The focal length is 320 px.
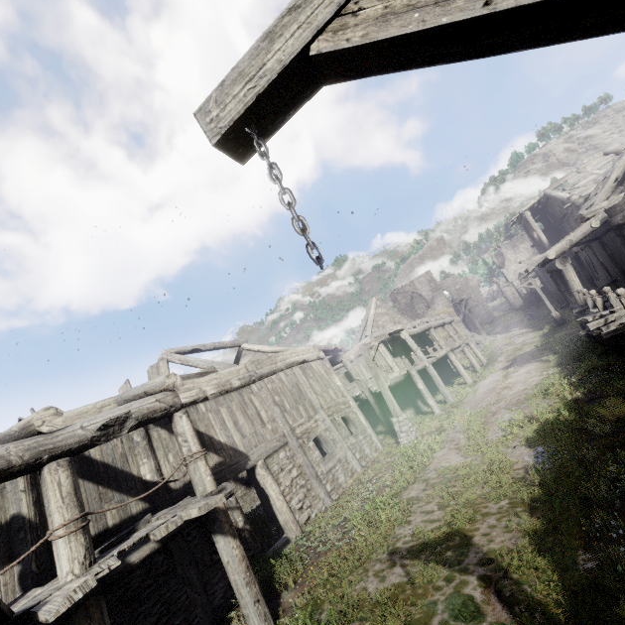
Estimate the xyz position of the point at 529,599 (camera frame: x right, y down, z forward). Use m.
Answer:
(2.62, 3.48, 3.86)

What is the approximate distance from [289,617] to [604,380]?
11268 mm

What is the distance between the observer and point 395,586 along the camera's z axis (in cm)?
530

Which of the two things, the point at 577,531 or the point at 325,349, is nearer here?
the point at 577,531

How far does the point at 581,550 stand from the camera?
14.3 feet

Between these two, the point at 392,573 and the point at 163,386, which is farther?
the point at 163,386

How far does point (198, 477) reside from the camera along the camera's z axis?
6.50 m

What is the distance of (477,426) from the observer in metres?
11.2

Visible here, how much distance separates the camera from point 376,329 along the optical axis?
23787mm

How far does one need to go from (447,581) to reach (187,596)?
18.8 ft

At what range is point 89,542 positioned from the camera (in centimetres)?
487

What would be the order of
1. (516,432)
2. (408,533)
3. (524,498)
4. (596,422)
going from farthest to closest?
(516,432) > (596,422) > (408,533) > (524,498)

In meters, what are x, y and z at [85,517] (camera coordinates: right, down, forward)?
(-3.60, 3.26, 5.02)

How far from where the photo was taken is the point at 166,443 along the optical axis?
855cm

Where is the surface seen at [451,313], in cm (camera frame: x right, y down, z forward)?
(1676, 25, 3832)

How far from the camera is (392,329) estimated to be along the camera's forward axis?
2116cm

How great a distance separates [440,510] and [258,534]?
23.3 ft

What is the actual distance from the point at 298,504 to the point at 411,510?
163 inches

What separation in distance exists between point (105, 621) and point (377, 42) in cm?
700

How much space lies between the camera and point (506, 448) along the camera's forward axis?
8.37 meters

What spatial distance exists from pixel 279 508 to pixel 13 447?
7.26m

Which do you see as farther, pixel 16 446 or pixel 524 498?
pixel 524 498

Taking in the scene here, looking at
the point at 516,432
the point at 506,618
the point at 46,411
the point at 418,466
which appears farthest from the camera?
the point at 418,466
